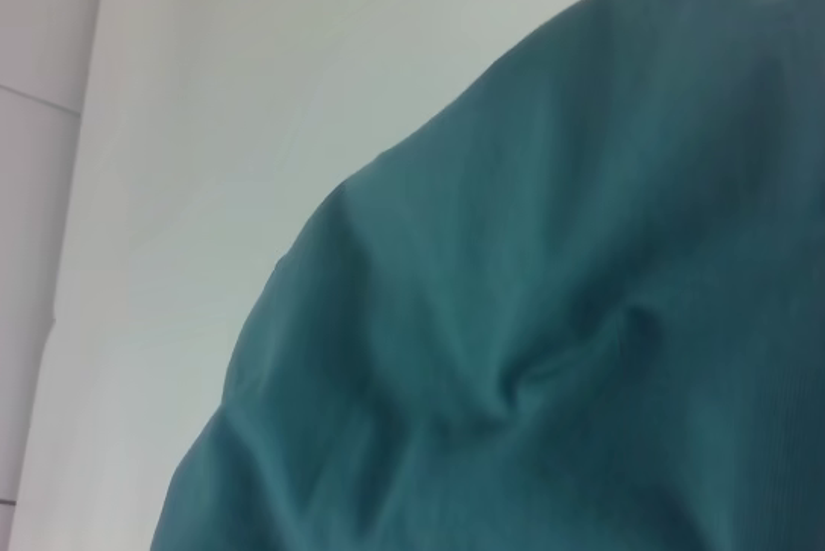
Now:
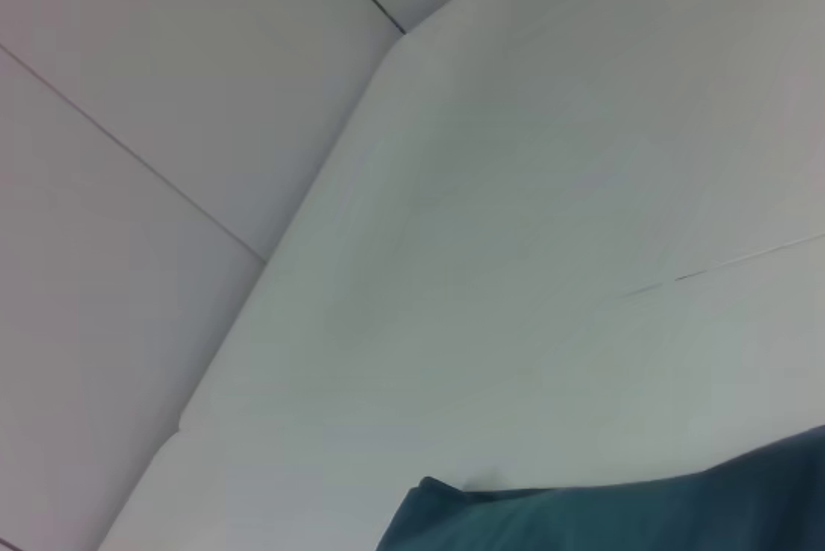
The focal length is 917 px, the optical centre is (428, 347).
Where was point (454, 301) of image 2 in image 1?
[256, 63]
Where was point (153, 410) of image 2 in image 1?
[24, 309]
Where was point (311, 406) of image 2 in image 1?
[161, 236]
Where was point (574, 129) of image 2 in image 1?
out of view
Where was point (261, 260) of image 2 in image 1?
[75, 116]
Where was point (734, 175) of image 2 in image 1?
out of view
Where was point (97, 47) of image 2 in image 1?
out of view
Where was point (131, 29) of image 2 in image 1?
out of view
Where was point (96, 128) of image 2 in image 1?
out of view
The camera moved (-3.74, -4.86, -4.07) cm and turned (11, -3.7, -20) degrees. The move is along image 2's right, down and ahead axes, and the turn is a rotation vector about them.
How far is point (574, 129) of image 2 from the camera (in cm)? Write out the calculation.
Match in image 1: out of view, so can't triangulate
Depth by eye ≈ 63.8 cm
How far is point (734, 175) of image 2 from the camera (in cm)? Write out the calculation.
Match in image 1: out of view, so can't triangulate
Depth by eye ≈ 46.7 cm
